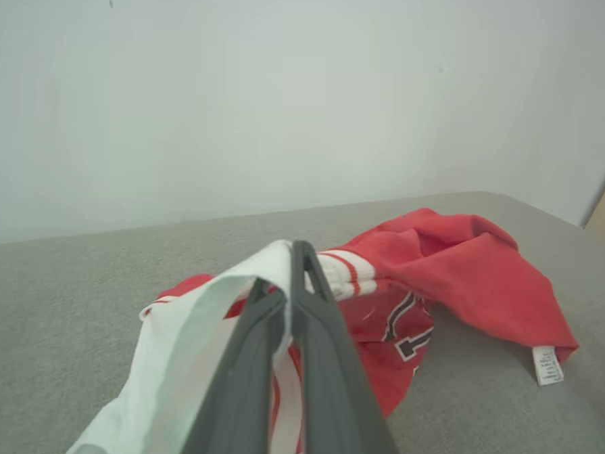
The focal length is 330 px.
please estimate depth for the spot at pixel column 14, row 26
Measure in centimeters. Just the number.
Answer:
37.6
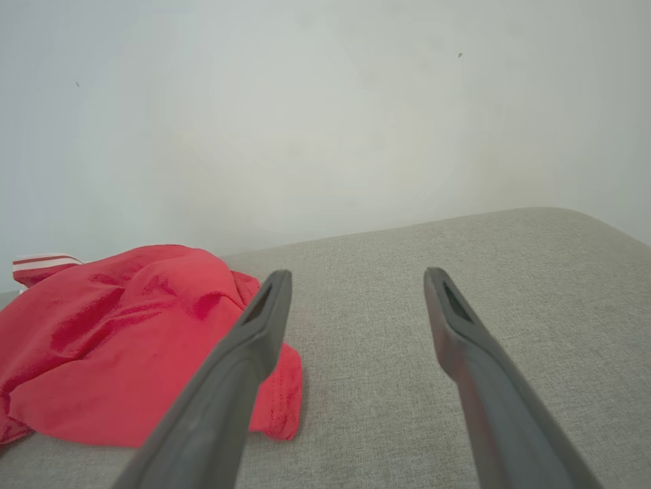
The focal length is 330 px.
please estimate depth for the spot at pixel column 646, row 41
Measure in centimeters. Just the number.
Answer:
46.2
